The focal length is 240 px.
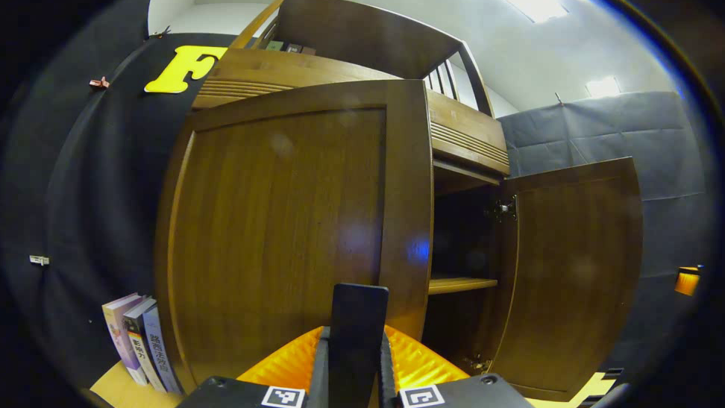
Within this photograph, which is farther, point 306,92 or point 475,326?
point 475,326

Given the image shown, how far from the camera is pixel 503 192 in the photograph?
1.335ft

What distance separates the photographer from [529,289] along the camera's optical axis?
309mm

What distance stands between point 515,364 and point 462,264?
0.283 metres

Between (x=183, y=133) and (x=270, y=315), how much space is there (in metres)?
0.248

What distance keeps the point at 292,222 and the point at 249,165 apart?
0.235 ft

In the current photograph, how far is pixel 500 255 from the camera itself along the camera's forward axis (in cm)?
38.7

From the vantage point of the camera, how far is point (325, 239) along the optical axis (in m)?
0.160

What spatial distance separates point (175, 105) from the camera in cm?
55.8

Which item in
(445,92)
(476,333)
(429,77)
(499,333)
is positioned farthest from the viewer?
(429,77)

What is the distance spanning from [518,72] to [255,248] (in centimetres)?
310.5

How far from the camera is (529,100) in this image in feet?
7.602

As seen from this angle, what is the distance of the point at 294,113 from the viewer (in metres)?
0.187

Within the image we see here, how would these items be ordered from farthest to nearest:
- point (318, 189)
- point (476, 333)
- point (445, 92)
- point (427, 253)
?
point (445, 92) → point (476, 333) → point (318, 189) → point (427, 253)

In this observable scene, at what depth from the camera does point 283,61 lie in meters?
0.286

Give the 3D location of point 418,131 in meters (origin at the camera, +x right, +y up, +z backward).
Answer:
(0.042, 0.061, -0.167)

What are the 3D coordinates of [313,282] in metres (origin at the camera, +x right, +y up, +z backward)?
(-0.033, -0.061, -0.153)

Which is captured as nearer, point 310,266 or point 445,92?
point 310,266

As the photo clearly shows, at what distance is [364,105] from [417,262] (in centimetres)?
14.0

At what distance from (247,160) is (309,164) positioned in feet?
0.199

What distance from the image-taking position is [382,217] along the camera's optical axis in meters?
0.158

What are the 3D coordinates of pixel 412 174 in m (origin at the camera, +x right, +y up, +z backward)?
(0.035, 0.024, -0.162)

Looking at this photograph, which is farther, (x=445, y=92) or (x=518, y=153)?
(x=518, y=153)
